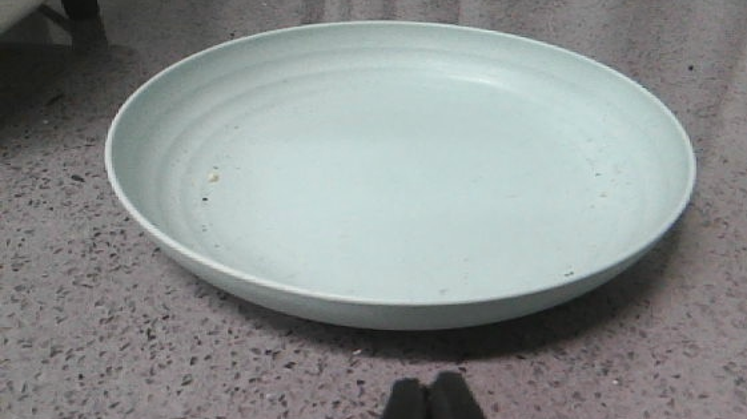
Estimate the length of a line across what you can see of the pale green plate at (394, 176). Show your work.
Actual span ~ 18.7 cm
Edges: (109, 174), (694, 174)
Span in pixels = 694 - 109 = 585 px
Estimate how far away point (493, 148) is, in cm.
27.7
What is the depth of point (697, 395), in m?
0.181
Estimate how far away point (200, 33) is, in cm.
37.7
